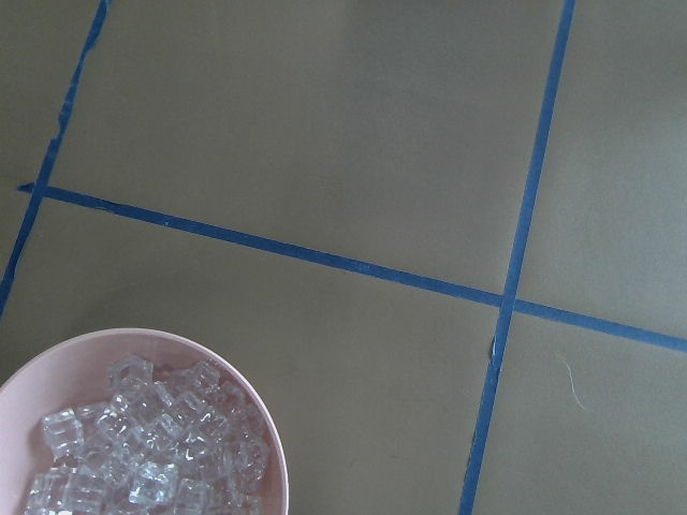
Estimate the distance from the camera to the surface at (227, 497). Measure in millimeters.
347 millimetres

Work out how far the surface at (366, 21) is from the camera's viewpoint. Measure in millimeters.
438 millimetres

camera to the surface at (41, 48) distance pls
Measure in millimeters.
435 millimetres

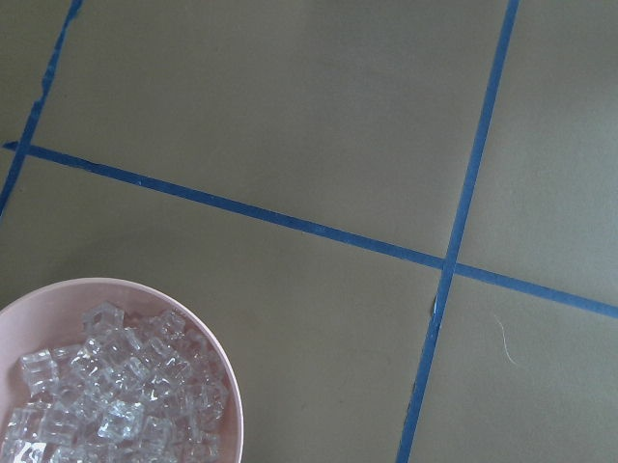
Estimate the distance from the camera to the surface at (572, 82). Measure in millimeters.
421 millimetres

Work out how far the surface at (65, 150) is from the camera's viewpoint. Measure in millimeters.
407 millimetres

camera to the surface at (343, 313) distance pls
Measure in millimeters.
393 millimetres

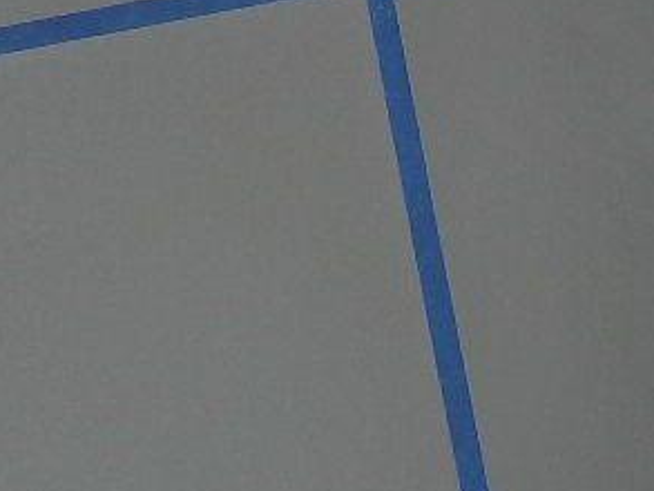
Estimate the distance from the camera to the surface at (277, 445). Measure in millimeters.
388 millimetres

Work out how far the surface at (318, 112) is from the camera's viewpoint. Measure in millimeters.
379 millimetres

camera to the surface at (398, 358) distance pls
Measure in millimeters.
382 millimetres

